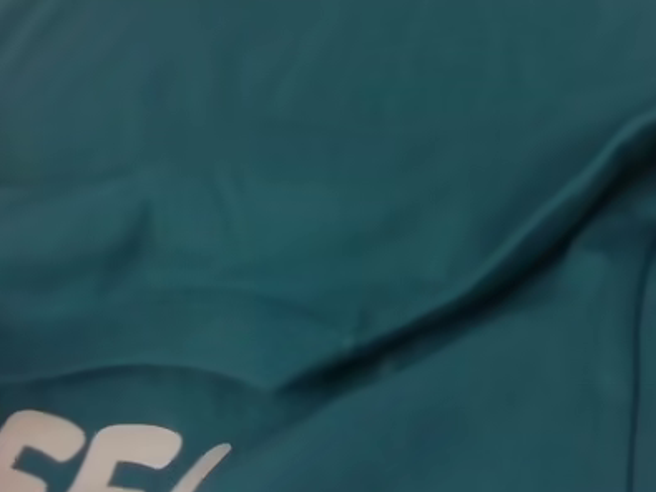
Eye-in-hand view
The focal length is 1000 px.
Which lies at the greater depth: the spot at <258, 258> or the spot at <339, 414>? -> spot at <258, 258>
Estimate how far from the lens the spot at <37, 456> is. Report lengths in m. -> 0.349
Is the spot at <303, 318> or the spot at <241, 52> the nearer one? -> spot at <303, 318>
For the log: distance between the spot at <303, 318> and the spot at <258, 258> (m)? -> 0.033
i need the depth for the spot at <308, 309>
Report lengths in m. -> 0.327
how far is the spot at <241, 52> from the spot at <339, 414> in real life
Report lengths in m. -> 0.175
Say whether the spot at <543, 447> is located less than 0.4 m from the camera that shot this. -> yes
